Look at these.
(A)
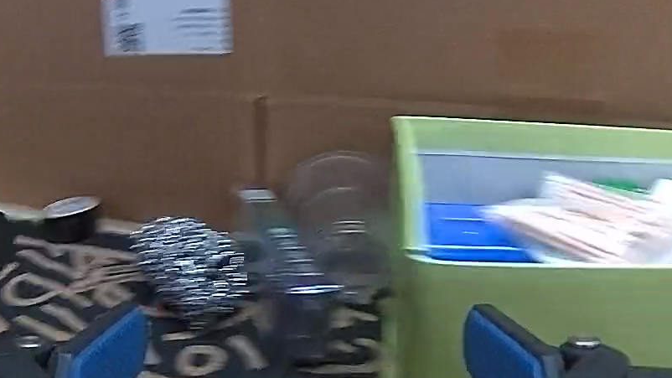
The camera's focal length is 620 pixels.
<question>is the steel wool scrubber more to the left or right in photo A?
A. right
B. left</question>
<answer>B. left</answer>
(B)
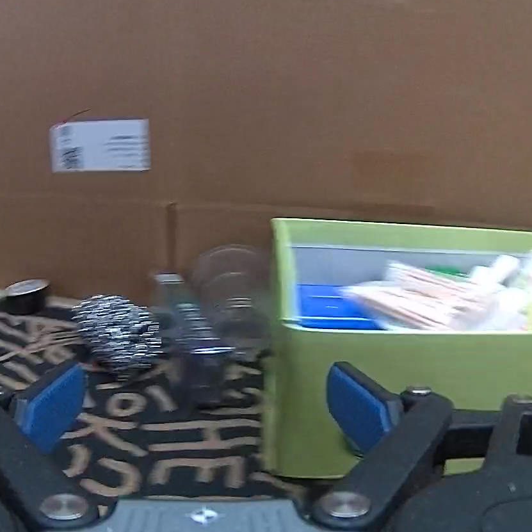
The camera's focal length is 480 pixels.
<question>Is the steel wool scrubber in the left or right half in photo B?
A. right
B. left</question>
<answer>B. left</answer>
